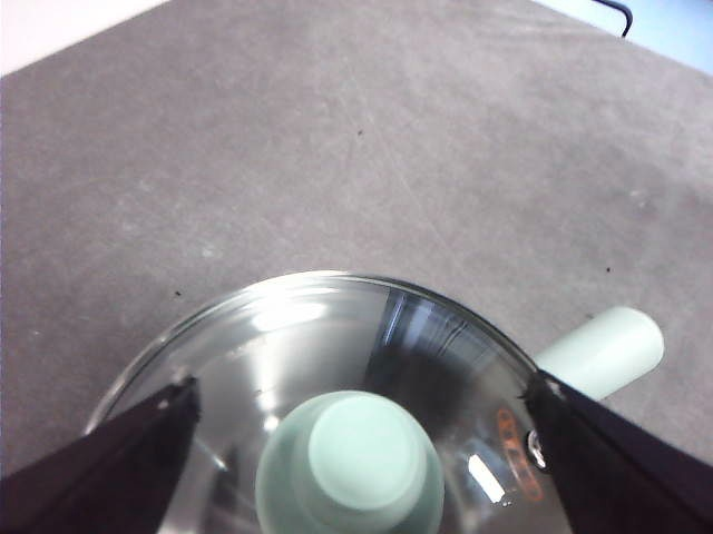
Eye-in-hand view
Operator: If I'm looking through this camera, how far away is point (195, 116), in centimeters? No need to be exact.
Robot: 45 cm
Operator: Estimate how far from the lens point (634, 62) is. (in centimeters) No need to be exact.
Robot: 59 cm
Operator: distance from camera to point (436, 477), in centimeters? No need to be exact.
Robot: 13 cm
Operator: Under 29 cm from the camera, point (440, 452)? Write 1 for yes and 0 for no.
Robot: 1
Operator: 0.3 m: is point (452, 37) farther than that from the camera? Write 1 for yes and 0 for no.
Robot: 1
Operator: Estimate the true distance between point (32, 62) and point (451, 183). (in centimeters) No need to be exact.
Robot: 40 cm
